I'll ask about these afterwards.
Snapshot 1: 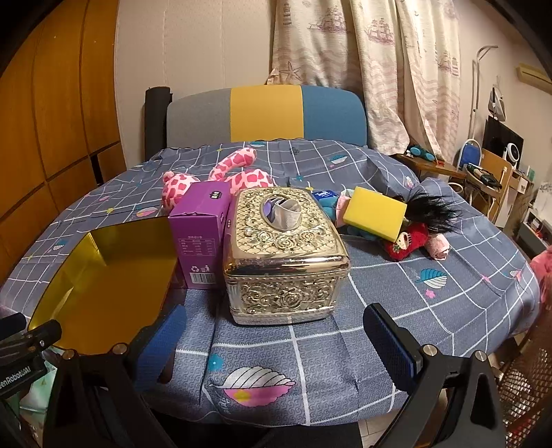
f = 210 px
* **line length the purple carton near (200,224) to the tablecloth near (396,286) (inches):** 11.3
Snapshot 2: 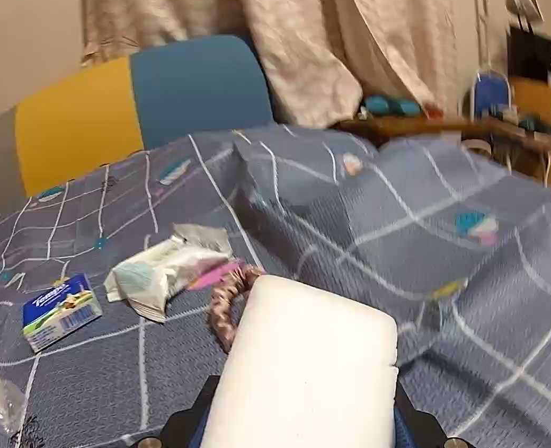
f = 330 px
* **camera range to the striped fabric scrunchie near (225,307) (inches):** 8.2
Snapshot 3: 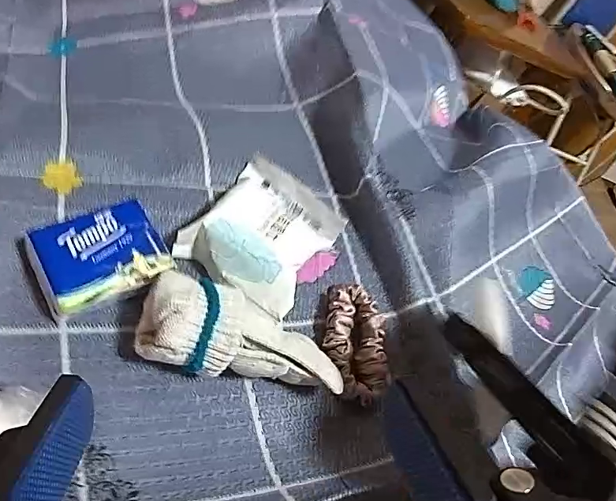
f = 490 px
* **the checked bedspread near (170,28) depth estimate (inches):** 16.8
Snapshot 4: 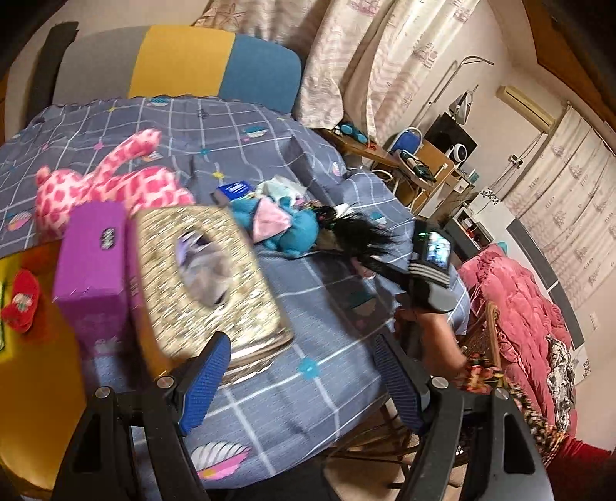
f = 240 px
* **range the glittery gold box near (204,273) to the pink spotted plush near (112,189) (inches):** 6.9
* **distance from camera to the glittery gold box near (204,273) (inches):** 6.9
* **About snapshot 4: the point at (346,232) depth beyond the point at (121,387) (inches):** 8.4
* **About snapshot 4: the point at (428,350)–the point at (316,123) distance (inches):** 45.0
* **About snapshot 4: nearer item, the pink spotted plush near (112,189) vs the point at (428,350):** pink spotted plush near (112,189)
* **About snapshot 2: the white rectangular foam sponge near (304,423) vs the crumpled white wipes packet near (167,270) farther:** crumpled white wipes packet
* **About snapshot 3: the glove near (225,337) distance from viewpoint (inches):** 9.6
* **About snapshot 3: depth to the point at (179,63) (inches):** 16.5
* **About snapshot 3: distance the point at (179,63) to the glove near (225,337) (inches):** 11.4
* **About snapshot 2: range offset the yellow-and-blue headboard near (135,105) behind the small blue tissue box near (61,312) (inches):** 23.1
